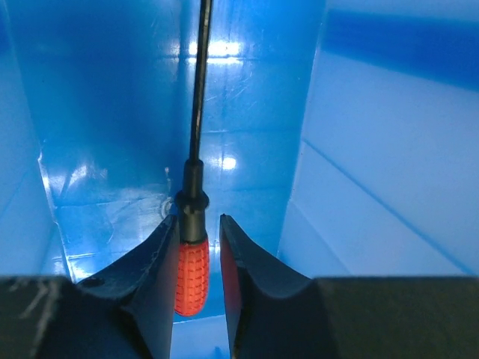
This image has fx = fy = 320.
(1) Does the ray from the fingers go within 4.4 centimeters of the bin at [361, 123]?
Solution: no
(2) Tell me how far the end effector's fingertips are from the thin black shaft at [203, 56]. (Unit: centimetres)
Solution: Roughly 7.0 centimeters.
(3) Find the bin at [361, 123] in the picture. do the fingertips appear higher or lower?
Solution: The fingertips are lower in the picture.
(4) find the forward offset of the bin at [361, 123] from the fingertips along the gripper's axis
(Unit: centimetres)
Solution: Roughly 1.3 centimeters ahead of the tips.
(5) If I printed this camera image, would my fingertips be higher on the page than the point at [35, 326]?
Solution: Yes.
